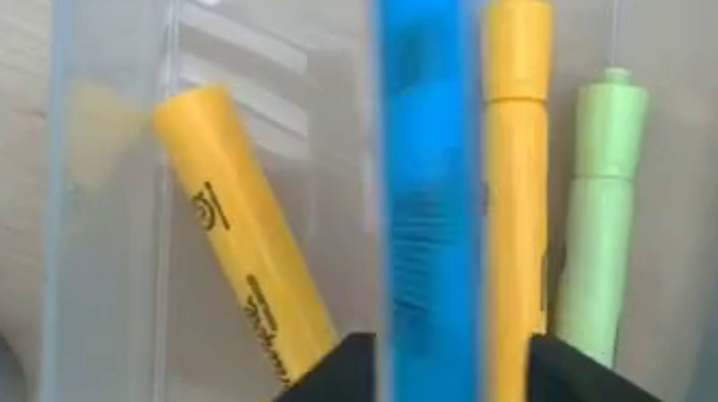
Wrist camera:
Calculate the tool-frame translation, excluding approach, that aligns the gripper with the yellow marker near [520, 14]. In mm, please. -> right: 20, then up: 52
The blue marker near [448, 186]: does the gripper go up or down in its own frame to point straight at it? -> up
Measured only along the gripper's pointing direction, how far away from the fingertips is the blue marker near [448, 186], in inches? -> 0.5
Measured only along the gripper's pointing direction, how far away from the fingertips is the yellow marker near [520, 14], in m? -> 0.082
